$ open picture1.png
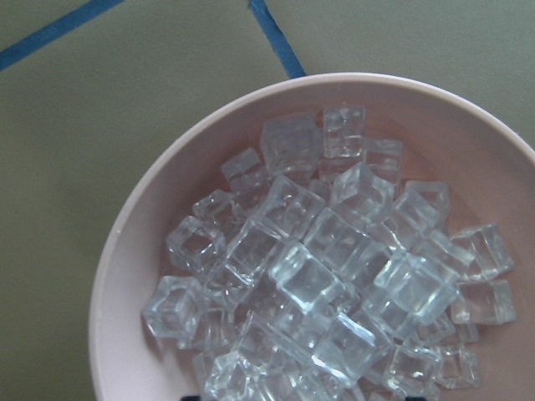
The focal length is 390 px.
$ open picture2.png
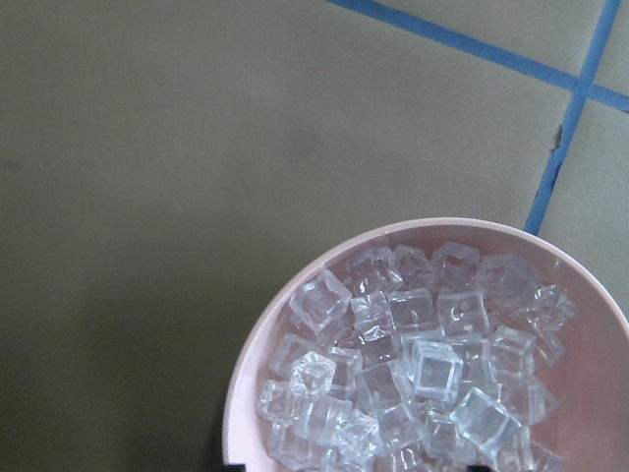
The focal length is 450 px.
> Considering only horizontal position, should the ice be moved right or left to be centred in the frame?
Left.
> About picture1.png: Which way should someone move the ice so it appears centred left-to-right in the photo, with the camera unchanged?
Left.
